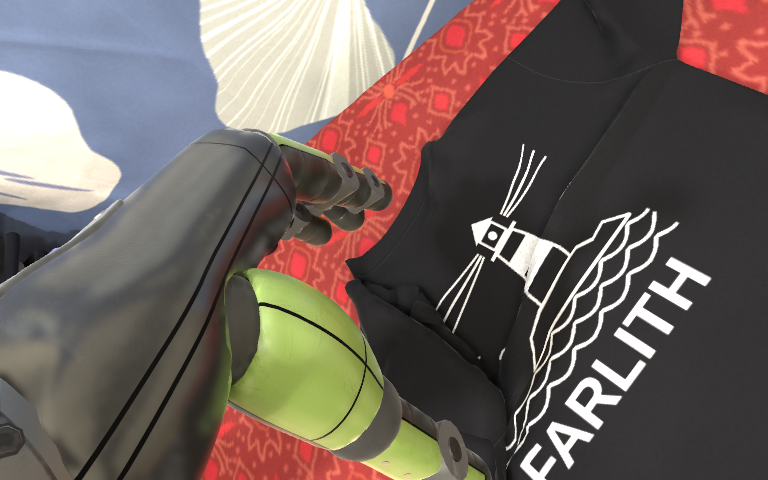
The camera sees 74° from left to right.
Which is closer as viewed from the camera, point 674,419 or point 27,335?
point 27,335

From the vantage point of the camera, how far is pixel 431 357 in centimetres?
42.1

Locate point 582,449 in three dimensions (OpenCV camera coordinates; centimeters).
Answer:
(14.5, 15.3, 37.0)

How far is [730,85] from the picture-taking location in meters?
0.39

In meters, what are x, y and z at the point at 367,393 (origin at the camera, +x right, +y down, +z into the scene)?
(-0.004, 0.035, 0.114)

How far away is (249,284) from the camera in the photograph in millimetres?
102

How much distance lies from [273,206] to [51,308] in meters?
0.06

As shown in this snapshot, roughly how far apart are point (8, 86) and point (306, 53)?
0.33 metres

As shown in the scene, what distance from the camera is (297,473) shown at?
0.52 meters

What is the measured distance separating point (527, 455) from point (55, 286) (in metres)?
0.39

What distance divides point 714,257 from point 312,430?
355 millimetres

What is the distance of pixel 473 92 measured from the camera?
535 millimetres

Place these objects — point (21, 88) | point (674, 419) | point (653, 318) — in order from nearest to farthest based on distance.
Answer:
point (674, 419) < point (653, 318) < point (21, 88)

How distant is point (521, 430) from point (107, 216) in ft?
1.20

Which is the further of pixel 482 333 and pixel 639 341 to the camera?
pixel 482 333

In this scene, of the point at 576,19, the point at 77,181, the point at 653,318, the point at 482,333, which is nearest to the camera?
the point at 653,318

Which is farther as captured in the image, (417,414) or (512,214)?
(512,214)

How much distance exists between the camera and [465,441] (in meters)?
0.40

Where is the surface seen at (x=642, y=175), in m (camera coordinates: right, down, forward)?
(0.207, -0.052, 0.405)

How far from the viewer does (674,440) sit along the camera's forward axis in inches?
13.41

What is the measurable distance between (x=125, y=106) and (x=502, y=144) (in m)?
0.45

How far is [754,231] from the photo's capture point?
13.78 inches

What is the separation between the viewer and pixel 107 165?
2.200ft
